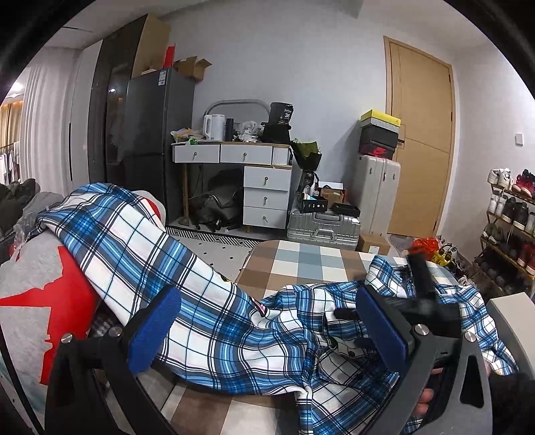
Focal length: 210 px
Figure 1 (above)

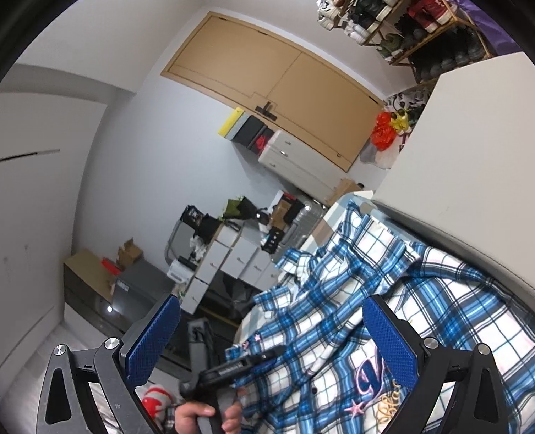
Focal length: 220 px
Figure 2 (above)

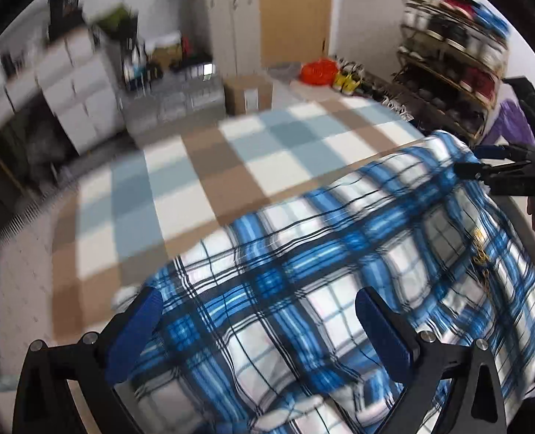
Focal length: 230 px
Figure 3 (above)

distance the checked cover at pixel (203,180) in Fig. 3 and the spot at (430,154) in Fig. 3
Straight line: 0.33 m.

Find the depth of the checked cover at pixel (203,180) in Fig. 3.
Roughly 0.27 m from the viewpoint.

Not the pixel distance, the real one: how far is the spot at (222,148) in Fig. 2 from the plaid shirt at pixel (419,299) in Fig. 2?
About 1.91 m.

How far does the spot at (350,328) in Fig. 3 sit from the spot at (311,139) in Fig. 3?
Best guess: 0.25 m.

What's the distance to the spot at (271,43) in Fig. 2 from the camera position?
Looks like 1.60 m.

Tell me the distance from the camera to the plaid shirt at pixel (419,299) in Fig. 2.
0.18 m from the camera.

